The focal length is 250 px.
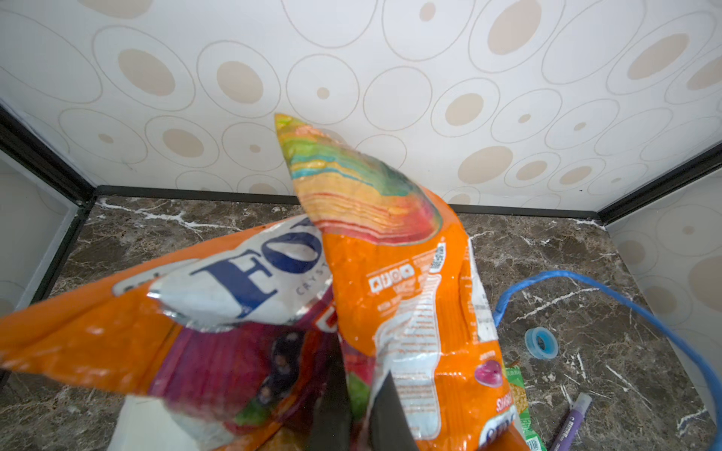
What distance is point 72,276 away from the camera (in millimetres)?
385

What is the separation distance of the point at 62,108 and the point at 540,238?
0.88 metres

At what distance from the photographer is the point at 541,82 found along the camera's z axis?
0.37 metres

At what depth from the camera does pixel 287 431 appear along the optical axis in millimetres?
83

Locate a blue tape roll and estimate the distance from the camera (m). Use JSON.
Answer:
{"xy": [540, 343], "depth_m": 0.452}

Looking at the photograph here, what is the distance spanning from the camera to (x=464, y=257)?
114mm

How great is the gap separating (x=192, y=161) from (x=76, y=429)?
1.227 ft

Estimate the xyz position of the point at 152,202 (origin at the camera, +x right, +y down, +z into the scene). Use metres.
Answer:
(-0.375, -0.039, 0.460)

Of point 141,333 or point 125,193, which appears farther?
point 125,193

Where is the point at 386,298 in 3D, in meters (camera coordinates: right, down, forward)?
(0.009, 0.021, 0.079)

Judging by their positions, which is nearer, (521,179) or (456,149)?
(456,149)

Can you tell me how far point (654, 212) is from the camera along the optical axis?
1.951ft

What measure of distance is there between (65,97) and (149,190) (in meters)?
0.18

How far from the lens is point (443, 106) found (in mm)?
393

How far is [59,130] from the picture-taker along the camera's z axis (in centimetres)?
38.0

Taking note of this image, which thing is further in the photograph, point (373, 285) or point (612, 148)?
point (612, 148)

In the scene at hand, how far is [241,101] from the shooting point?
364mm

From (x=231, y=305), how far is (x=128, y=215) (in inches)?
20.33
